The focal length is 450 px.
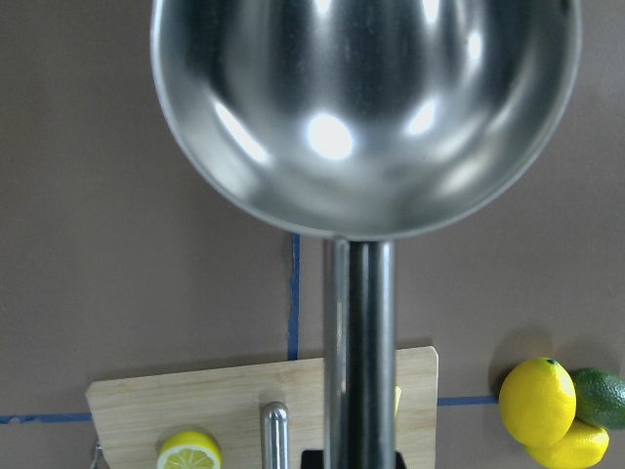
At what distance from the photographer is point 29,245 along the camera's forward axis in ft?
1.228

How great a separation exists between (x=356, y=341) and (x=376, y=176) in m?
0.045

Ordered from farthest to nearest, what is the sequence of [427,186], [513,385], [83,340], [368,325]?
[513,385] → [83,340] → [427,186] → [368,325]

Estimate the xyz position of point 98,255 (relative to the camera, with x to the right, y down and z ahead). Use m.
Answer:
(-0.183, 0.019, 0.383)

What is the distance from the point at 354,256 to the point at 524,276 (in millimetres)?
386

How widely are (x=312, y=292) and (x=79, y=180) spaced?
0.216 meters

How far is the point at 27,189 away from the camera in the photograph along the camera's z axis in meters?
0.358

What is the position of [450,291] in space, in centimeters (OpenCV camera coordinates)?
(12.9, 5.5, 42.5)

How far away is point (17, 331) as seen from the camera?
0.401 meters

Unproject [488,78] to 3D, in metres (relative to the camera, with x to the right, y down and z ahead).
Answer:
(0.046, -0.041, 0.119)

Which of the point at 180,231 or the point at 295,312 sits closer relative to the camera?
the point at 180,231

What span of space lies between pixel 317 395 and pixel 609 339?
1.000 ft

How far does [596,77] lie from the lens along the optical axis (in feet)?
1.200

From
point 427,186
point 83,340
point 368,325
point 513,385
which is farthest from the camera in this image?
point 513,385

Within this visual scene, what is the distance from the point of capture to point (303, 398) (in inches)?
16.98

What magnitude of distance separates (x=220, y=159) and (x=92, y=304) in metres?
0.345

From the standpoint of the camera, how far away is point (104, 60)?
0.330m

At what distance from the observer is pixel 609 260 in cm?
42.9

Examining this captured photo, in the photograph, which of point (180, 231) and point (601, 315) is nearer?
point (180, 231)

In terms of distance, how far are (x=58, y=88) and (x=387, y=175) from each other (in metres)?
0.315

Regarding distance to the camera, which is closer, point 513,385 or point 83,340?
point 83,340

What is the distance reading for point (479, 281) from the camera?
0.424m

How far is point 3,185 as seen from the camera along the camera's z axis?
1.165ft
